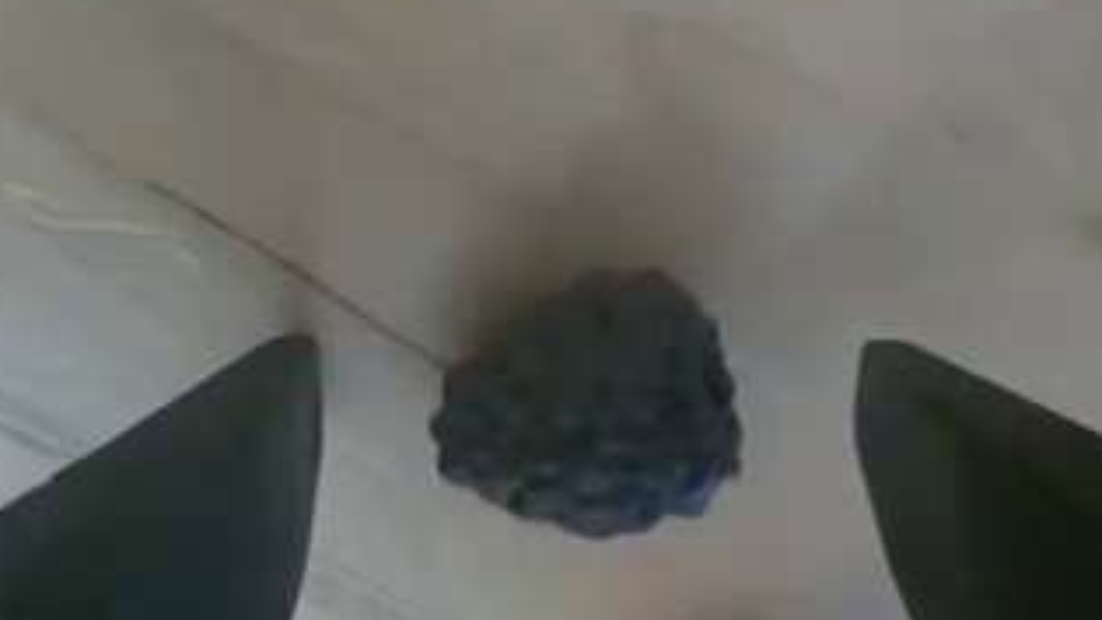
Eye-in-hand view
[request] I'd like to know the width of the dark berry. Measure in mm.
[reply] 28
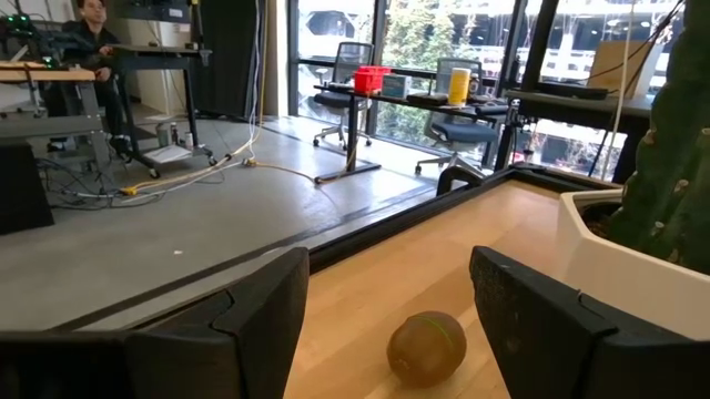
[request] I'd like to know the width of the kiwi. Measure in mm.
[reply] 63
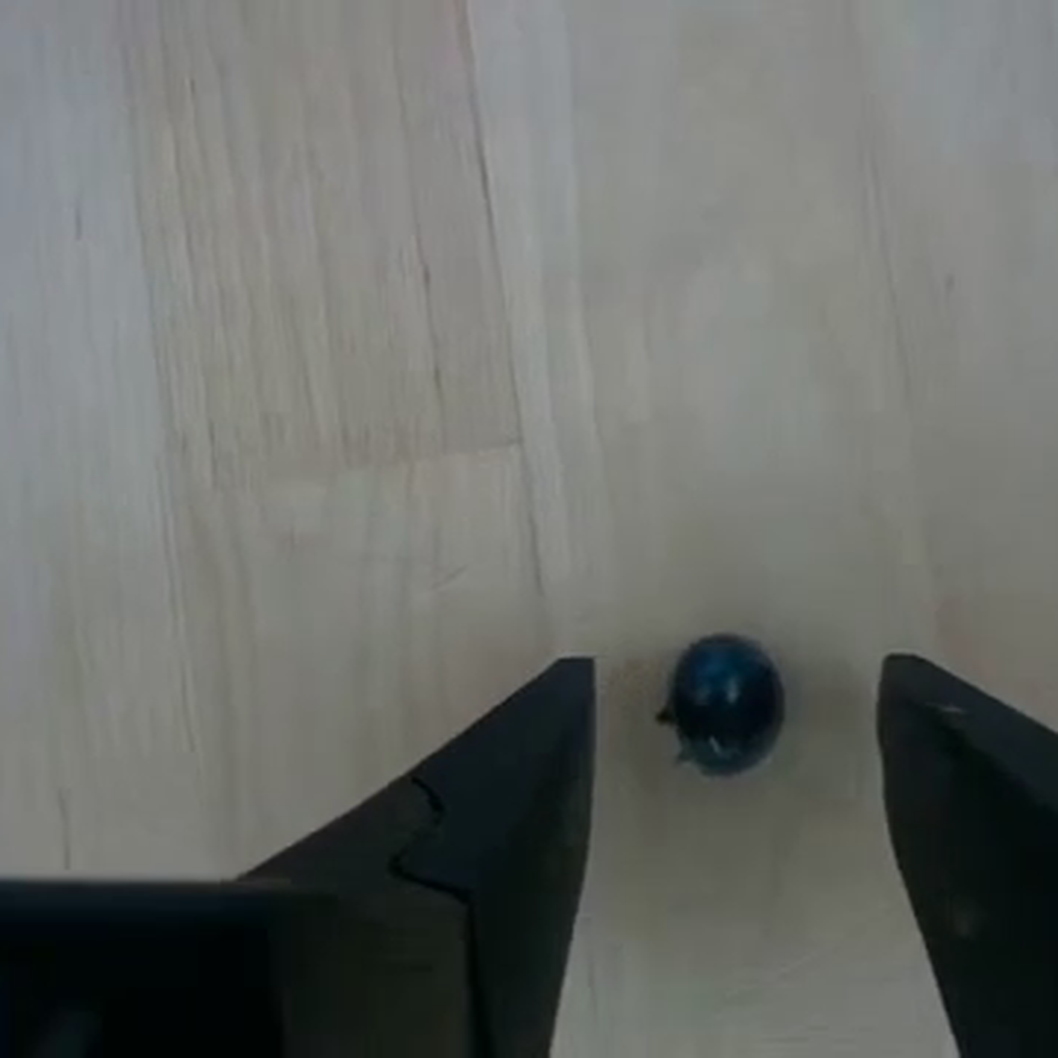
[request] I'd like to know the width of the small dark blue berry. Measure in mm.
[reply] 14
